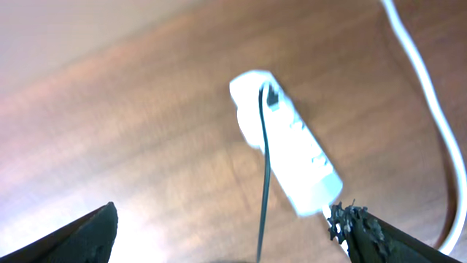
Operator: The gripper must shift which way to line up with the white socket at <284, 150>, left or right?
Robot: right
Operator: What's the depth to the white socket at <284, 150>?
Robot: 0.304m
